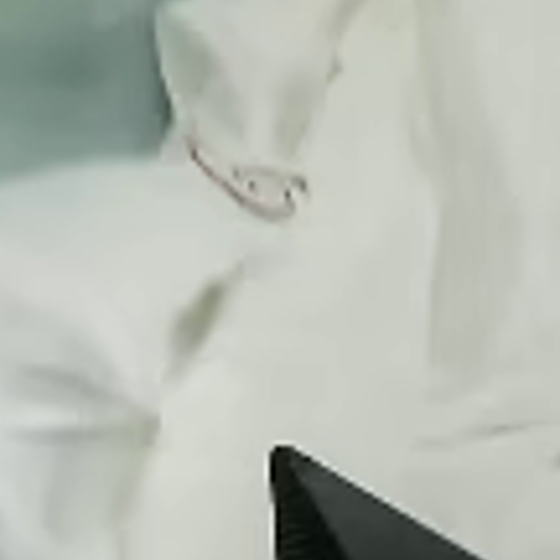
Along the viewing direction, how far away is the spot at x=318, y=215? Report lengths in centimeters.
33.5 centimeters
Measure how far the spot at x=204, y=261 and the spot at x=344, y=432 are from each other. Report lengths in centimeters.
8.4 centimeters
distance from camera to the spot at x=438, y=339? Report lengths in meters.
0.381 meters
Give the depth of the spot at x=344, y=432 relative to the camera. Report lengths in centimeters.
37.0 centimeters
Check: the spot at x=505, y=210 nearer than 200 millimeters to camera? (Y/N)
N
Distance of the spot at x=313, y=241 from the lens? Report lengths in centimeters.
33.7 centimeters
